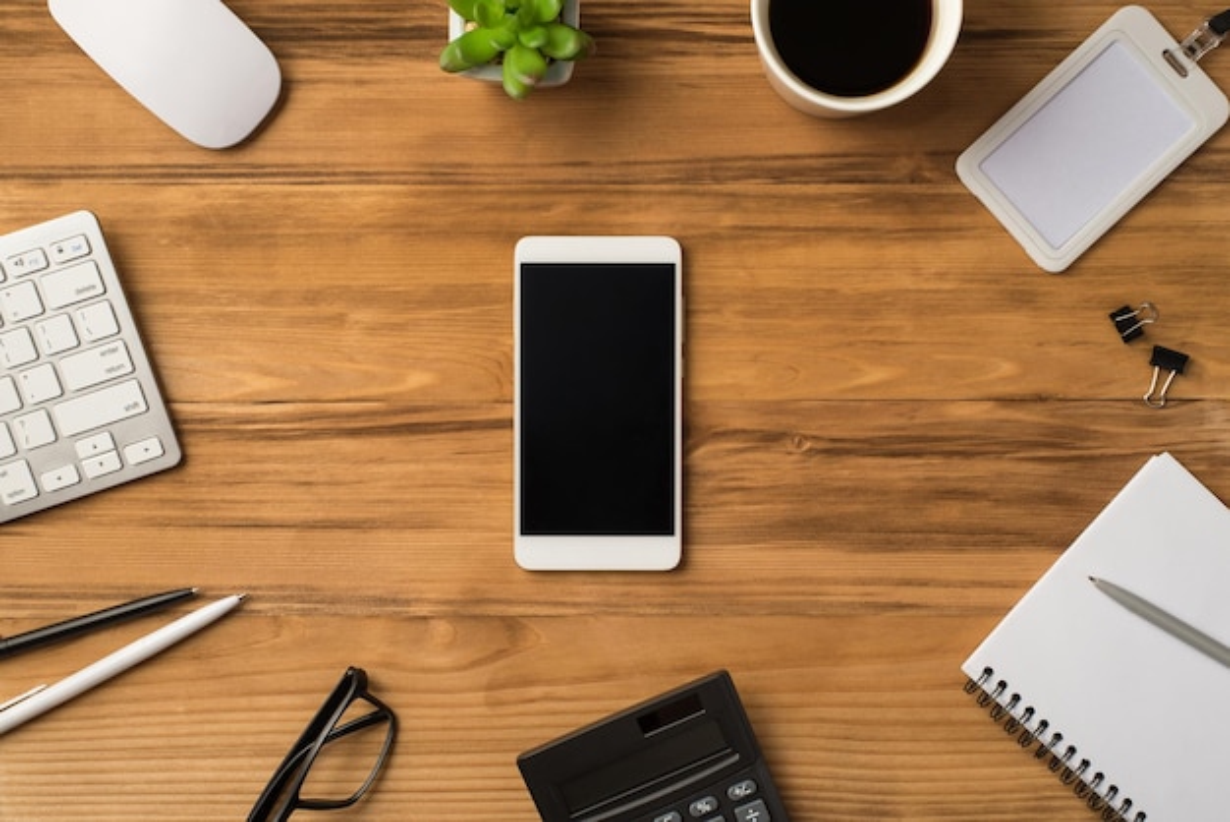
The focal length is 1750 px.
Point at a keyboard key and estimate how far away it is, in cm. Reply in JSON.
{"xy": [101, 408], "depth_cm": 80.2}
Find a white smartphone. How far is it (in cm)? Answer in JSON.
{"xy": [600, 402], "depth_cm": 80.8}
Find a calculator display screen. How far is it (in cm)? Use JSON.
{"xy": [647, 767], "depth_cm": 79.9}
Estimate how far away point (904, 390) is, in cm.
81.3
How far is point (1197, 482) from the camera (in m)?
0.805
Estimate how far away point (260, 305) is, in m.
0.814
